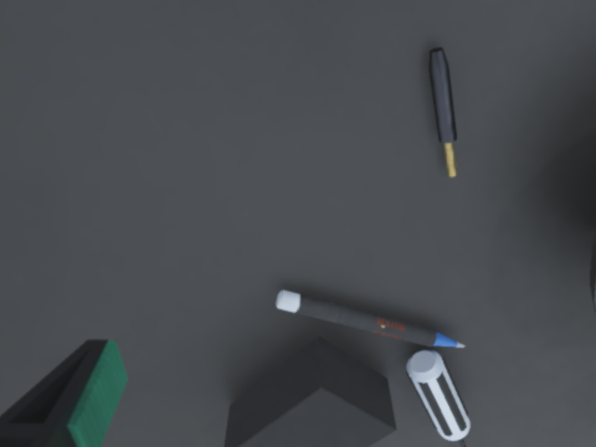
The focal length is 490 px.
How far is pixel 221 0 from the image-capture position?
0.177 meters

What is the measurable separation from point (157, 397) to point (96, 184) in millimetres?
153

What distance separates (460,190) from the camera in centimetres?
22.2

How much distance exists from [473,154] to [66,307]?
22.0 cm

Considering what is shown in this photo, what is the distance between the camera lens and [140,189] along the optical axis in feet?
0.729

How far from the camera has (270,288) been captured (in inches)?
10.06

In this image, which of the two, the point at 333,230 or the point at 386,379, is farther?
the point at 386,379

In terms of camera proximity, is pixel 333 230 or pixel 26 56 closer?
pixel 26 56

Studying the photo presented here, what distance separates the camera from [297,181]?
0.720 ft

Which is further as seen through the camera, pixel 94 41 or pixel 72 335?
pixel 72 335

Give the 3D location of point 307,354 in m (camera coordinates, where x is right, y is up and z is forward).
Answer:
(0.005, -0.073, 0.273)

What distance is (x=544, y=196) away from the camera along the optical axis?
0.223 meters

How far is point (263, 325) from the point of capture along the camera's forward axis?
0.890 ft

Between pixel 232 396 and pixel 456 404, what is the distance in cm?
13.5

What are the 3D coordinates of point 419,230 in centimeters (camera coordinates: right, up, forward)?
(5.9, -0.3, 23.4)

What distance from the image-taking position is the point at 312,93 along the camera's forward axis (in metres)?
0.197

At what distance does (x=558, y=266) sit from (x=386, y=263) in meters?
0.088
